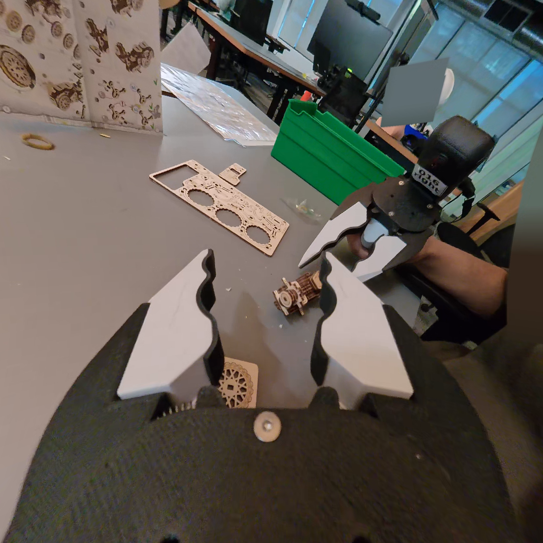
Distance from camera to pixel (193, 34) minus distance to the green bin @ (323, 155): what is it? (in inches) 59.6
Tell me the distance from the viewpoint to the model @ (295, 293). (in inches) 8.3
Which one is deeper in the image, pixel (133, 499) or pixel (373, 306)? pixel (373, 306)
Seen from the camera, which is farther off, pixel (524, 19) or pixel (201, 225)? pixel (524, 19)
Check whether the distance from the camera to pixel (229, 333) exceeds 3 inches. yes
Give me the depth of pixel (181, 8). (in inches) 127.1
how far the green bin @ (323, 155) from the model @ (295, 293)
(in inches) 13.6
